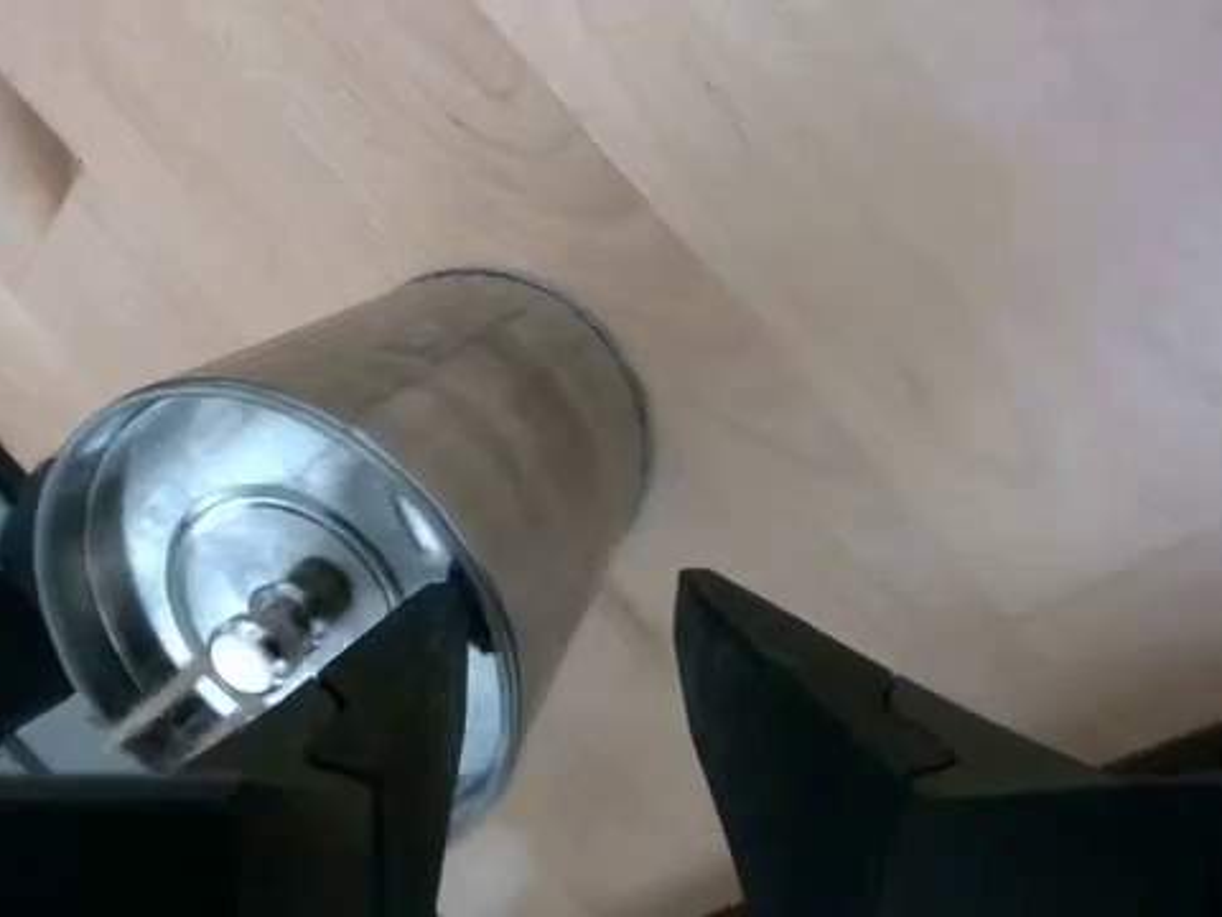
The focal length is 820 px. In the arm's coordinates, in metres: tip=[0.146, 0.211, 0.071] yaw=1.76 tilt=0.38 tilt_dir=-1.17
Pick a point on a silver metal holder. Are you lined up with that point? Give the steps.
Silver metal holder: at (360, 551)
Spot straight below the gripper: (676, 402)
Error right in the picture ~ -0.029 m
Error up in the picture ~ 0.004 m
Picture right, in the arm's axes = (cos(yaw), sin(yaw)) = (cos(1.76), sin(1.76)) = (-0.188, 0.982)
Picture up, in the arm's axes = (-sin(yaw), cos(yaw)) = (-0.982, -0.188)
Move = error right * picture right + error up * picture up = -0.029 * (-0.188, 0.982) + 0.004 * (-0.982, -0.188) = (0.002, -0.029) m
Goal = tip + move = (0.146, 0.211) + (0.002, -0.029) = (0.148, 0.182) m
Distance to move = sqrt(0.002**2 + (-0.029)**2) = 0.029 m
Lined up (within 0.02 m)? 0.029 >= 0.02, so no
